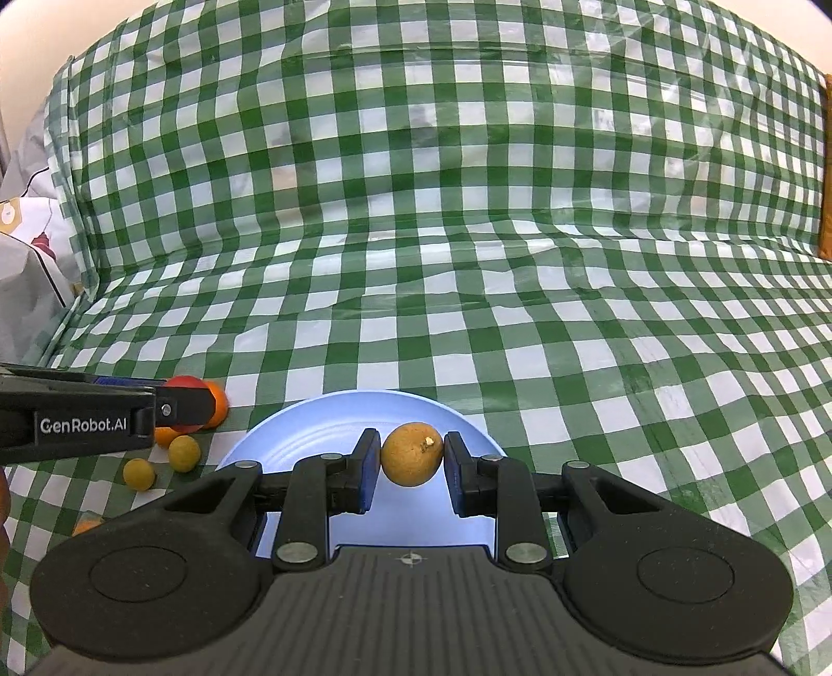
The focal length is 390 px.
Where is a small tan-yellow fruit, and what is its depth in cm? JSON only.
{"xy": [412, 454], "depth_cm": 12.7}
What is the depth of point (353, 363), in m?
0.320
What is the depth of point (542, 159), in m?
0.443
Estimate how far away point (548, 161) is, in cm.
44.4
